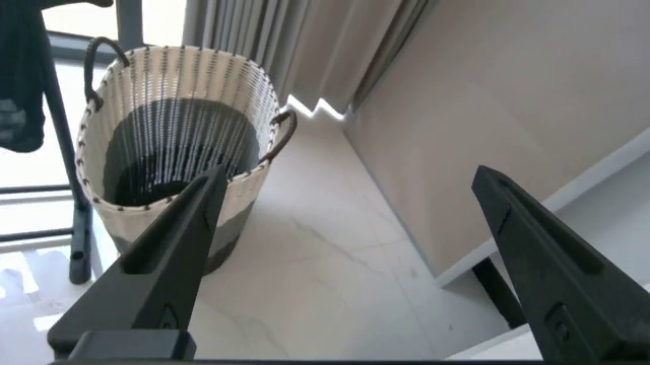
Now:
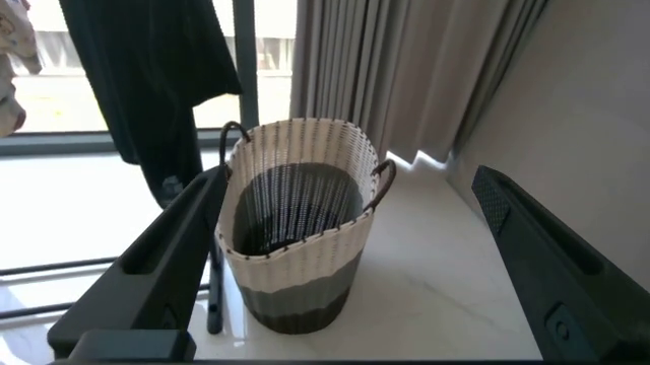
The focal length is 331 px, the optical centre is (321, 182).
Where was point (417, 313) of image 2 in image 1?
[303, 258]
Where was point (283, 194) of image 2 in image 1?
[170, 131]
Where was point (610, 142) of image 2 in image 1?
[481, 117]
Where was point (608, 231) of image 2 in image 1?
[466, 192]
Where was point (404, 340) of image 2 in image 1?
[289, 283]
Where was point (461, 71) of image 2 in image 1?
[371, 24]
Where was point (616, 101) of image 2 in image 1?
[492, 82]
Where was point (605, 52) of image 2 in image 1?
[492, 34]
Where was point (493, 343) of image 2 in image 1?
[365, 283]
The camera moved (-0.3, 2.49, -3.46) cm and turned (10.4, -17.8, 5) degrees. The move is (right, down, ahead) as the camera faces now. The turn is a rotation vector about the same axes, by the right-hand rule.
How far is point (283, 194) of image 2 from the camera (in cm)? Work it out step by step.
Same point in image 1: (170, 131)
Lens distortion: small
Without the rotation = (170, 131) rotated by (-10.4, 17.8, -5) degrees = (282, 201)
Disparity in y = 201 - 194 = 7 px, too small to triangulate
Estimated depth ≈ 117.8 cm
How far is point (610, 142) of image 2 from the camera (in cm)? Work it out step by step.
Same point in image 1: (481, 117)
Lens distortion: too large to triangulate
Estimated depth ≈ 109.6 cm
